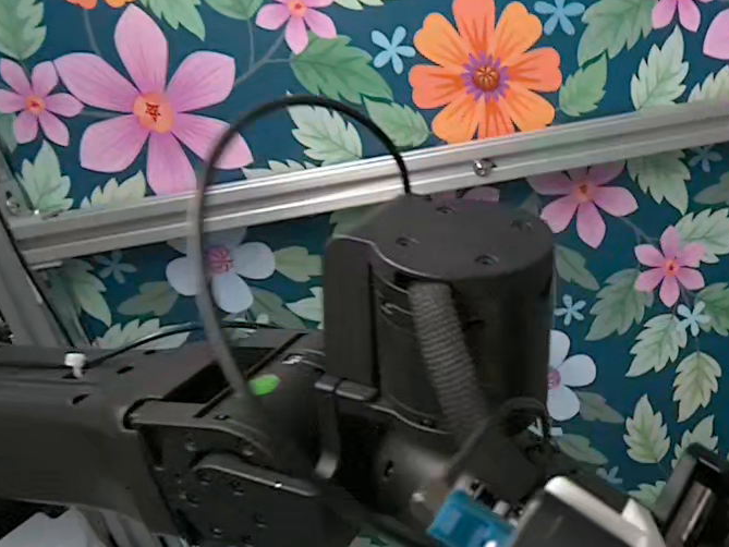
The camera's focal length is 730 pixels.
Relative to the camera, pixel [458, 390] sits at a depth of 22.4 centimetres.
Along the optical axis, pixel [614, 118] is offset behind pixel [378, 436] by 28.6 centimetres.
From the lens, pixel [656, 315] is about 61.7 centimetres away.
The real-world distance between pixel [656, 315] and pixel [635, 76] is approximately 19.9 centimetres.
